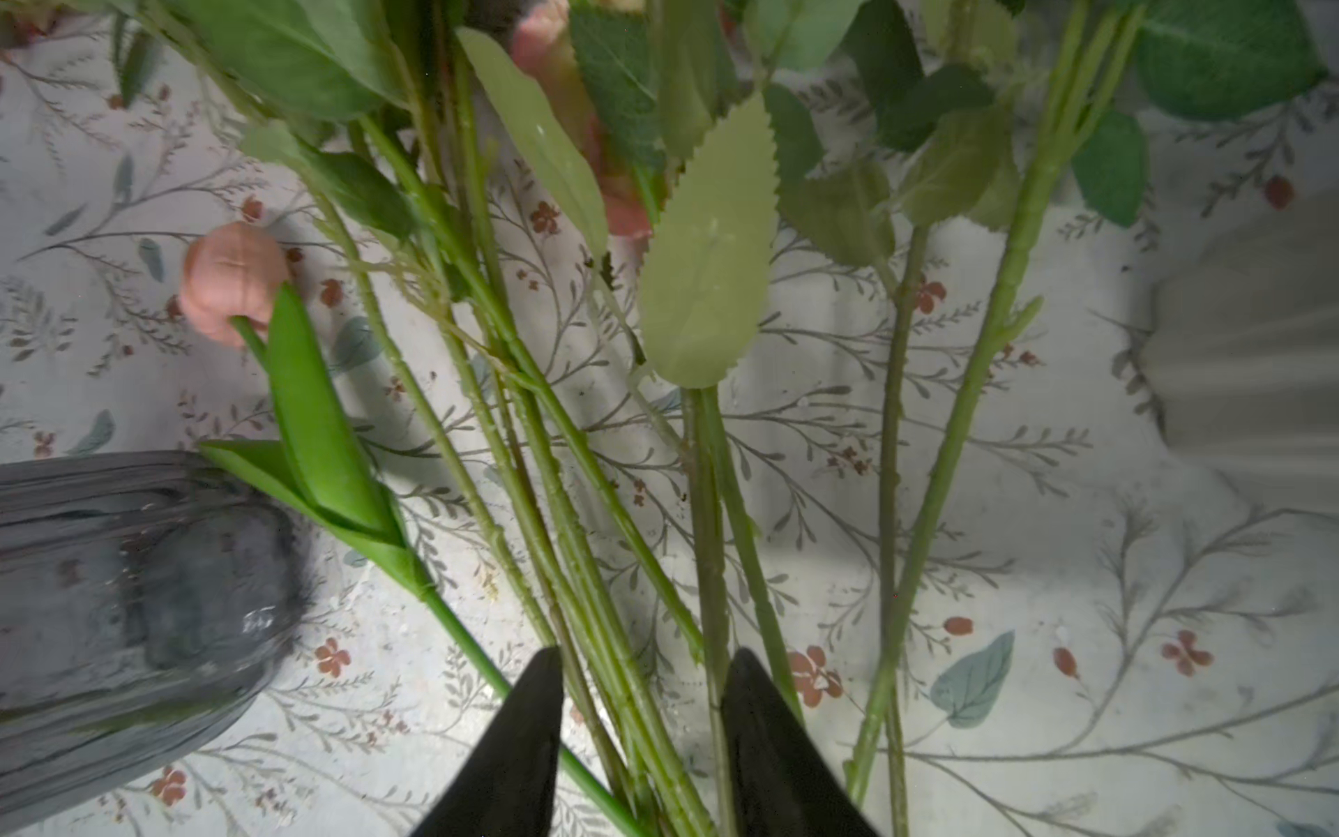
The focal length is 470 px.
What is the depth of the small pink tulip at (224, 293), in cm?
17.0
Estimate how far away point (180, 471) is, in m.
0.166
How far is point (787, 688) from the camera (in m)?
0.153
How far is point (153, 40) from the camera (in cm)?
22.1
